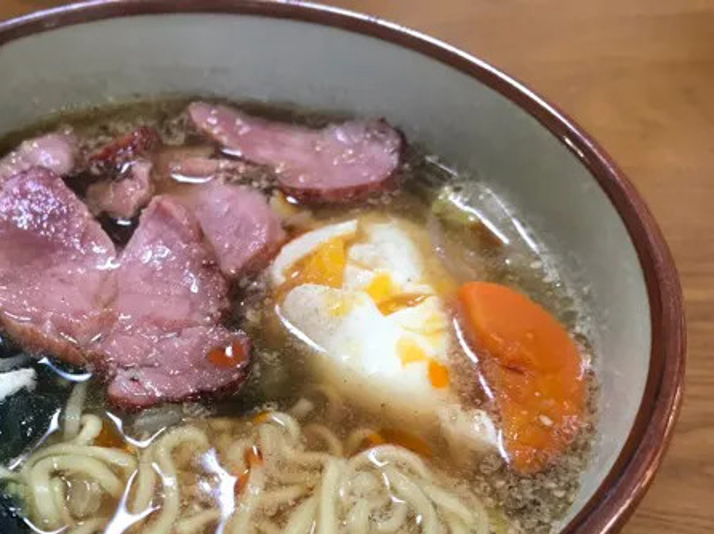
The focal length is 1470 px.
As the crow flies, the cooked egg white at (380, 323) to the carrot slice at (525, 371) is 3.1 cm.
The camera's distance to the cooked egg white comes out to 30.1 cm.
